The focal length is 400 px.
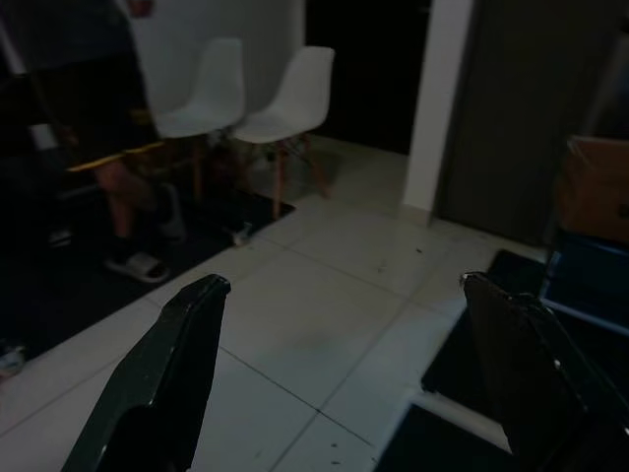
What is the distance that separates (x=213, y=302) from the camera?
95 mm

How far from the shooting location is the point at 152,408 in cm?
6.6

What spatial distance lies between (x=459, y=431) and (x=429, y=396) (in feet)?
0.339

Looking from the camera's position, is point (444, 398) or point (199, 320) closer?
point (199, 320)

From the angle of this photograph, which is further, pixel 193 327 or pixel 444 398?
pixel 444 398

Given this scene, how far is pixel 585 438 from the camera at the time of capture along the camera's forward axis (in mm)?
66

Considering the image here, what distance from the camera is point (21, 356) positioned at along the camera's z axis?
1123 mm

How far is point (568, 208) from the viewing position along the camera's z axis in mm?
1029

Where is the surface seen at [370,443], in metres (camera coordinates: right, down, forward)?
(0.127, 0.469, 0.908)

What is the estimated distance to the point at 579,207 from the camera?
0.941 metres

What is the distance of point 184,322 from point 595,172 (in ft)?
3.454

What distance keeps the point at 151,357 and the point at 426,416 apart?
39.22 inches

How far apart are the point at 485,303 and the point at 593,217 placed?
1.035 metres

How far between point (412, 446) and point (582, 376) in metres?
0.947

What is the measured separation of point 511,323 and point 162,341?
7.2 cm

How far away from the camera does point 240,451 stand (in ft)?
2.939

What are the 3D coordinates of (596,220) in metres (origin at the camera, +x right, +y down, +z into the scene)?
(0.660, -0.037, 0.934)

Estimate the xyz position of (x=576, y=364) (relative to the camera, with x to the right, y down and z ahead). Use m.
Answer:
(0.046, 0.023, 0.071)

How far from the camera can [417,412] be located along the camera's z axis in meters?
0.951

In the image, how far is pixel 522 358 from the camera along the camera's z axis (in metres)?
0.081
